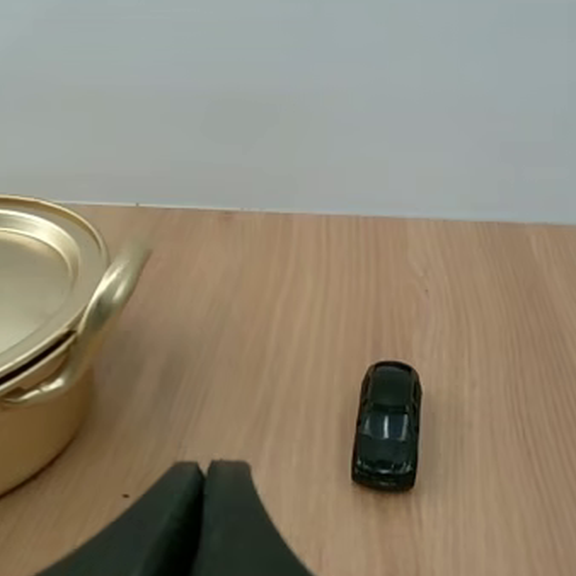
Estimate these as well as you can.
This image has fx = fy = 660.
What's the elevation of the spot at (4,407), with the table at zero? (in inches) about 2.3 inches
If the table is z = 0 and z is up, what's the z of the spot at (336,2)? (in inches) about 5.7 inches
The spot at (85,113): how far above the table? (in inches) about 2.7 inches
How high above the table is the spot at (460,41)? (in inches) about 4.8 inches
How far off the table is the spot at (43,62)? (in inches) about 4.1 inches
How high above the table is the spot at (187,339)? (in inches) about 0.0 inches
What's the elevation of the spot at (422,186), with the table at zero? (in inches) about 0.9 inches
